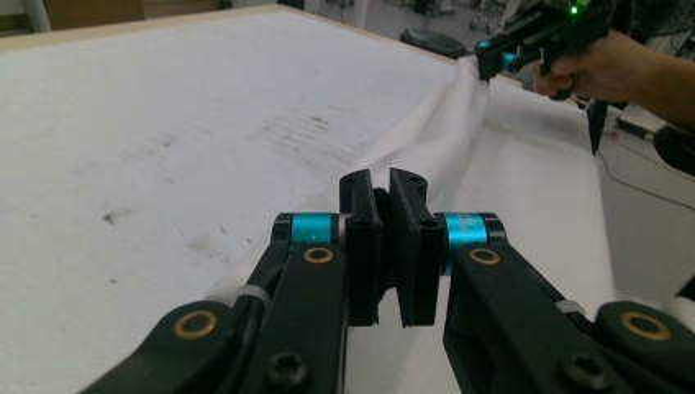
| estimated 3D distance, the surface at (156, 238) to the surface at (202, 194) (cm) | 4.1 |
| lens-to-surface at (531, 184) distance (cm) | 29.4 |
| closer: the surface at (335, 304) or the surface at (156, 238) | surface at (335, 304) |
